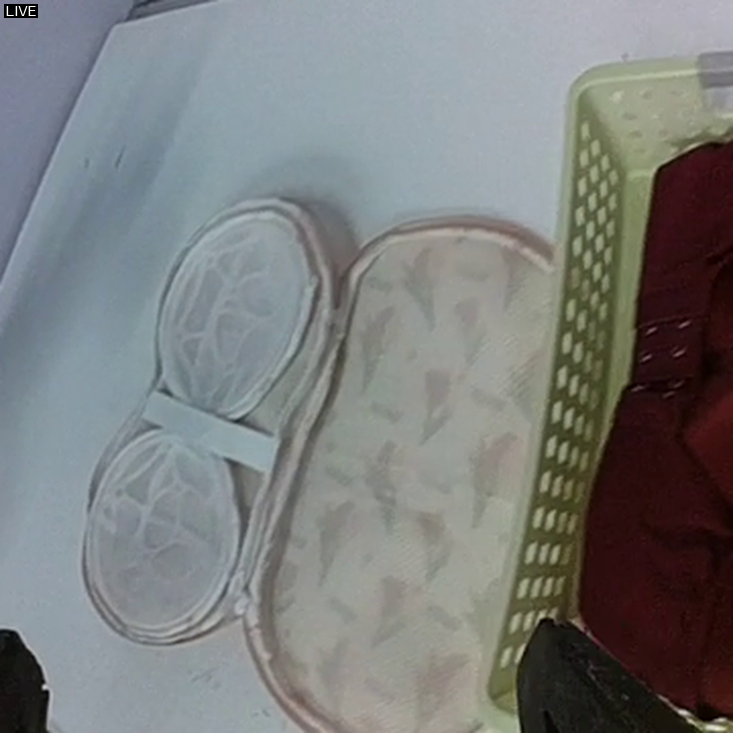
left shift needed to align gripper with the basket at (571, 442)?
nope
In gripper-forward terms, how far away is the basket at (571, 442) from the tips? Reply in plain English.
172 mm forward.
